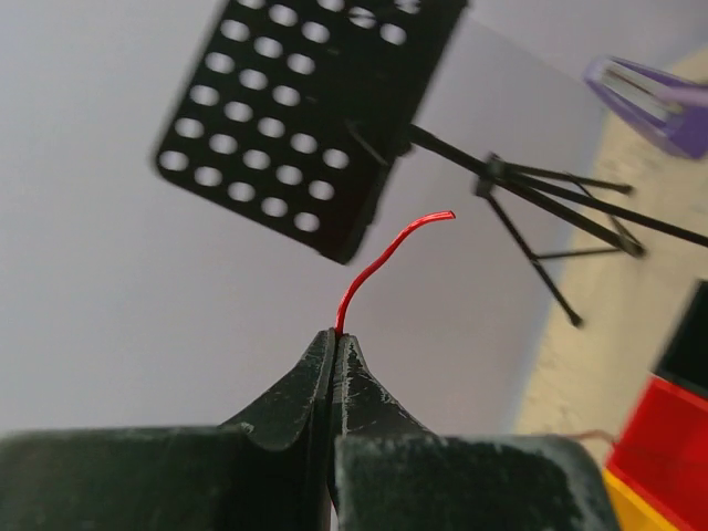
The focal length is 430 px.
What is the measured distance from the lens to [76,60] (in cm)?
72.9

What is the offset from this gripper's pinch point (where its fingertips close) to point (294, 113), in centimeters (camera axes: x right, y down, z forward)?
(-7.2, -21.4, 37.5)

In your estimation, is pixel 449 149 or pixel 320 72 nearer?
pixel 320 72

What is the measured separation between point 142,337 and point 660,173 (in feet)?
2.95

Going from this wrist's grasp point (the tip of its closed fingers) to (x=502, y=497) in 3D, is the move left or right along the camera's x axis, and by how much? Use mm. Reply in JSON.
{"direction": "right", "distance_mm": 18}

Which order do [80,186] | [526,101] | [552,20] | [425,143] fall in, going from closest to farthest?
[425,143], [80,186], [552,20], [526,101]

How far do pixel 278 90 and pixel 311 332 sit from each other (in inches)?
16.32

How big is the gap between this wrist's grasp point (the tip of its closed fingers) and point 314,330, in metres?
0.64

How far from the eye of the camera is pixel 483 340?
32.65 inches

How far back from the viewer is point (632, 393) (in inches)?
23.09

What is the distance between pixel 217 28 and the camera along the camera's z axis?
513 millimetres

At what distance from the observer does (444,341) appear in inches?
32.01

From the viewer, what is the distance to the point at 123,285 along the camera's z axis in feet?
2.35

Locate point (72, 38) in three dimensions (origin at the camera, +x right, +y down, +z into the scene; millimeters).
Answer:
(-494, -395, 730)

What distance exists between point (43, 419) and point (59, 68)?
22.88 inches

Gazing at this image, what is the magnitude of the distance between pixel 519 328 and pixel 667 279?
28.8 cm

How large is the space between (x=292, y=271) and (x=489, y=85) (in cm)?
56.3

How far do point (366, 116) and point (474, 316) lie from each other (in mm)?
462

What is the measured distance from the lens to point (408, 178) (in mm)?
836

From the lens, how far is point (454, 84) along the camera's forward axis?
2.880 ft

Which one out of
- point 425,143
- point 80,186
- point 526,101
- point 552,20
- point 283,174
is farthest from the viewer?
point 526,101

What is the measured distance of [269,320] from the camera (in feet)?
2.49

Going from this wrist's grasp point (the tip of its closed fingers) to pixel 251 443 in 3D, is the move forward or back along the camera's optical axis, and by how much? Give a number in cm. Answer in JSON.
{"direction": "back", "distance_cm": 10.8}

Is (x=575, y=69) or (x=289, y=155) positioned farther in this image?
(x=575, y=69)

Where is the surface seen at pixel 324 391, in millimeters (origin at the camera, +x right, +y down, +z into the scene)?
(-8, 26, 92)

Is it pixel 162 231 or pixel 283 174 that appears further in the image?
pixel 162 231

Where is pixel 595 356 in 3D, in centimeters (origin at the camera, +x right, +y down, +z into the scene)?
(36.9, 13.8, 67.3)
